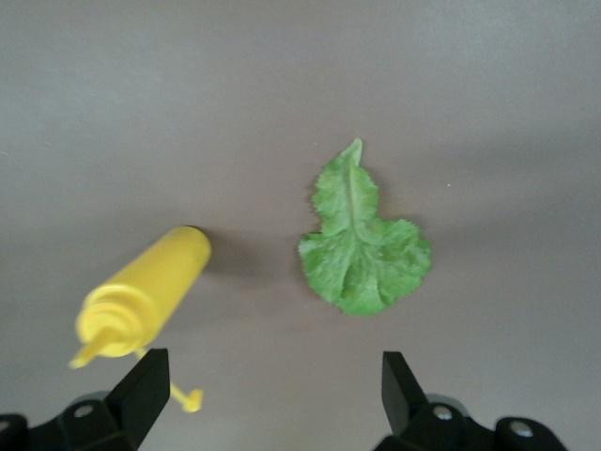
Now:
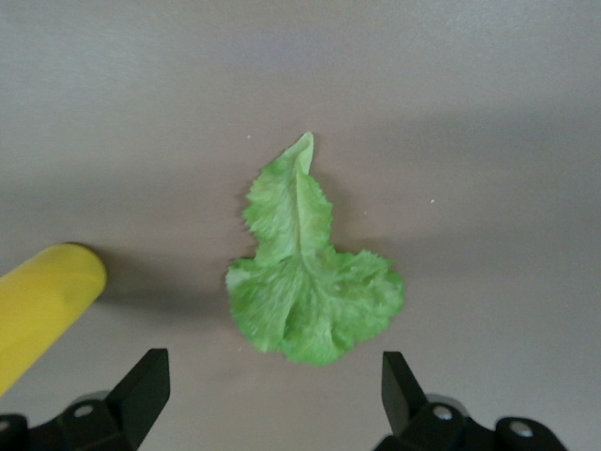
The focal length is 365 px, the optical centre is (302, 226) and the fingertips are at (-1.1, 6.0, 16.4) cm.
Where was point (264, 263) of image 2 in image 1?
[328, 234]
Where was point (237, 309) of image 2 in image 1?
[307, 270]
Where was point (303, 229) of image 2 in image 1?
[356, 207]
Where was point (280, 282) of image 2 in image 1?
[339, 249]
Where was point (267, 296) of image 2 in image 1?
[329, 260]
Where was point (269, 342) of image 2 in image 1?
[332, 295]
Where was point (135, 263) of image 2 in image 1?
[232, 239]
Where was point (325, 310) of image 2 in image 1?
[372, 270]
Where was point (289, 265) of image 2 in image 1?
[345, 236]
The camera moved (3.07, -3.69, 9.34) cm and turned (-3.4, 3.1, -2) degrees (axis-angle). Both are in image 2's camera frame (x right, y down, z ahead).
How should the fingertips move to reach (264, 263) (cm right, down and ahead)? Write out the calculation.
In image 1: (328, 234)
Lens distortion: small
With the camera's turn undone = (328, 234) rotated by (3.4, -3.1, 2) degrees = (308, 213)
Parallax in y = 213 - 263 = -50 px
Pixels from centre = 213 - 226 = -13 px
Depth = (focal length * move down - pixels from centre * move ahead) / parallax = (365 * (-3.69) - (-13) * 9.34) / (-50) = (-1346.85 - (-121.42)) / (-50) = -1225.43 / (-50) = 24.5 cm
Right of the camera = (x - centre x) * depth / focal length = (264 - 302) * 24.5 / 365 = -2.6 cm
Down from the camera = (y - centre y) * depth / focal length = (263 - 226) * 24.5 / 365 = 2.5 cm
Offset = (right, down, depth) - fingertips = (-2.6, 2.5, 24.5) - (-1.1, 6.0, 16.4) = (-1.5, -3.5, 8.1) cm
Would the fingertips close on that exact spot? no
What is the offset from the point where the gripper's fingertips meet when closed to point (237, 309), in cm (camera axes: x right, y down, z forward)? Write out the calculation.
In image 1: (307, 270)
Lens distortion: small
With the camera's turn undone = (307, 270) rotated by (3.4, -3.1, 2) degrees = (286, 248)
Parallax in y = 248 - 309 = -61 px
Pixels from centre = 248 - 226 = 22 px
Depth = (focal length * move down - pixels from centre * move ahead) / parallax = (365 * (-3.69) - 22 * 9.34) / (-61) = (-1346.85 - 205.48) / (-61) = -1552.33 / (-61) = 25.4 cm
Right of the camera = (x - centre x) * depth / focal length = (237 - 302) * 25.4 / 365 = -4.5 cm
Down from the camera = (y - centre y) * depth / focal length = (309 - 226) * 25.4 / 365 = 5.8 cm
Offset = (right, down, depth) - fingertips = (-4.5, 5.8, 25.4) - (-1.1, 6.0, 16.4) = (-3.4, -0.2, 9.0) cm
Would the fingertips close on that exact spot? no
